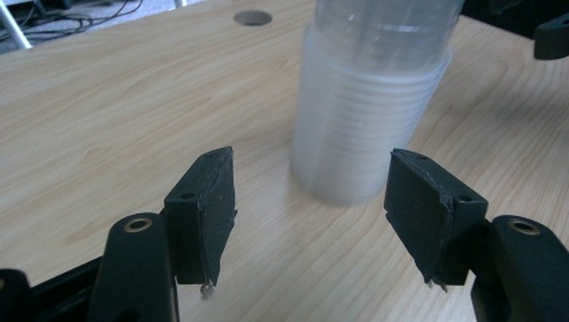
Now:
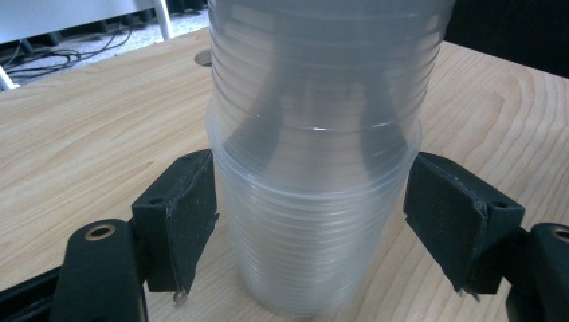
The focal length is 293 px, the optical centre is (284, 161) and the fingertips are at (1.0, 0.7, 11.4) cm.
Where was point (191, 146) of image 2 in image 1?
[243, 87]
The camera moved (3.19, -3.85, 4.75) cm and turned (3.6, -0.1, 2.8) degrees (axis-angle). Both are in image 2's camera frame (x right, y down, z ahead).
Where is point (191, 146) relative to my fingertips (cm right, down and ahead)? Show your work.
Same point in image 1: (243, 87)
Lens distortion: small
Without the rotation = (243, 87) rotated by (-3.6, 0.1, -2.8) degrees = (241, 108)
Disparity in x = 241 − 191 = 50 px
Pixels from centre = 241 − 284 = -43 px
Depth = (focal length × move right − pixels from centre × move ahead) / disparity = (293 × 3.19 − (-43) × 4.75) / 50 = (934.67 − (-204.25)) / 50 = 1138.92 / 50 = 22.8 cm
Right of the camera = (x − centre x) × depth / focal length = (191 − 284) × 22.8 / 293 = -7.2 cm
Down from the camera = (y − centre y) × depth / focal length = (146 − 161) × 22.8 / 293 = -1.2 cm
From the fingertips = (right, down, depth) − fingertips = (-7.2, -1.2, 22.8) − (1.0, 0.7, 11.4) = (-8.2, -1.9, 11.4) cm
Would closing now pinch that exact spot? no
